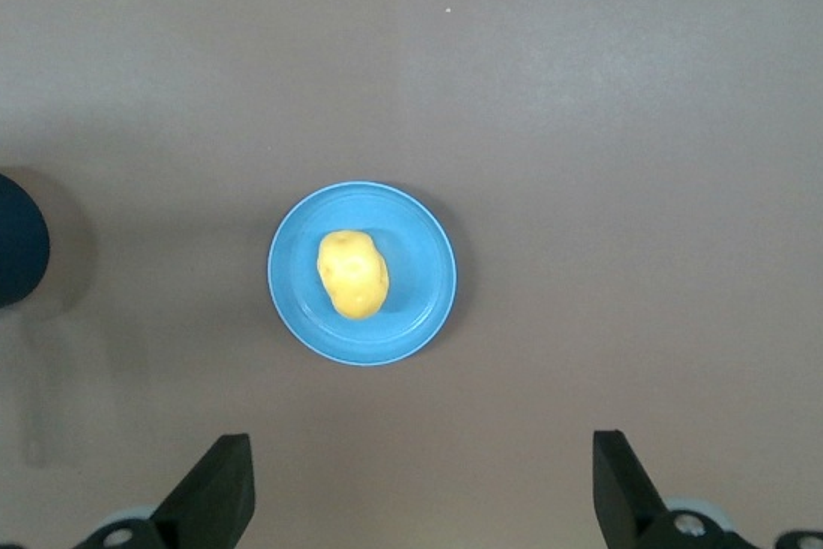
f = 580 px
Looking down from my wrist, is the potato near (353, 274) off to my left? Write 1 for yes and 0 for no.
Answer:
1
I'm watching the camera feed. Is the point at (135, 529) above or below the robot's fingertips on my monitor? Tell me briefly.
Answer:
In the shot, the point at (135, 529) is below the robot's fingertips.
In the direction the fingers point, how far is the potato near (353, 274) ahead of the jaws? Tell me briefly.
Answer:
Close to 39.9 cm.
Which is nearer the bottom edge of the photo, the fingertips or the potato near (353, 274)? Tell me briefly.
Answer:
The fingertips are closer to the bottom edge than the potato near (353, 274).
